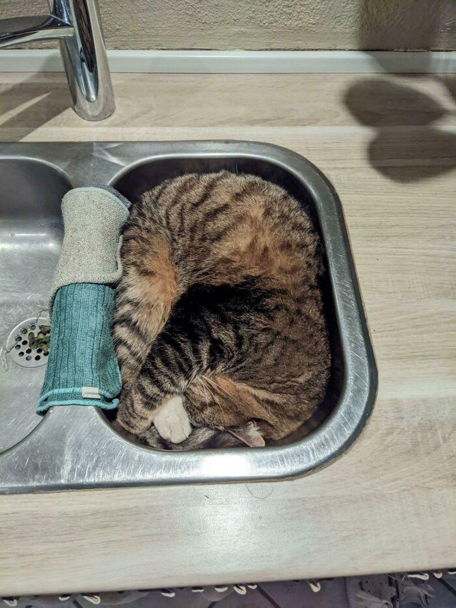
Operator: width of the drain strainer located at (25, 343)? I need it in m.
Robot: 0.064 m.
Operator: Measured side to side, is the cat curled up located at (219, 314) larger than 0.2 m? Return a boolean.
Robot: True
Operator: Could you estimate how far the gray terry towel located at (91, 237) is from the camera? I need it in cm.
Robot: 71.8 cm.
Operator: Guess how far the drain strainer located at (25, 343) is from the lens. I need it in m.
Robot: 0.784 m.
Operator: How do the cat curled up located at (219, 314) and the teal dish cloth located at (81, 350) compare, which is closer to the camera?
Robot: The teal dish cloth.
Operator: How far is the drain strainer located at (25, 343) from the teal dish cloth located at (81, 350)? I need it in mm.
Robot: 158 mm.
